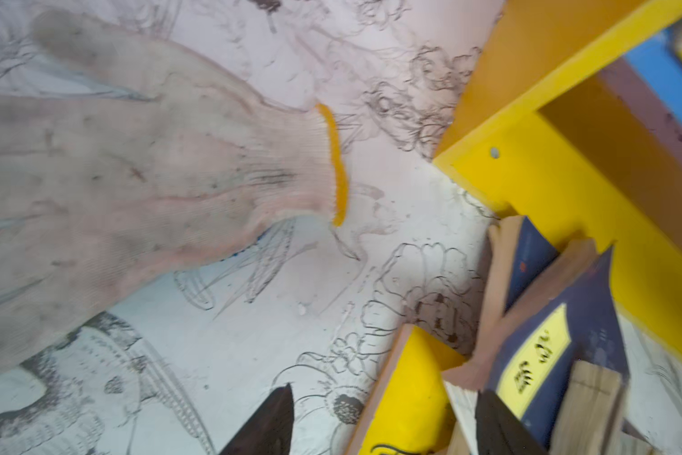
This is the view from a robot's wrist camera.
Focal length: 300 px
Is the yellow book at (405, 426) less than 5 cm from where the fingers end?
Nope
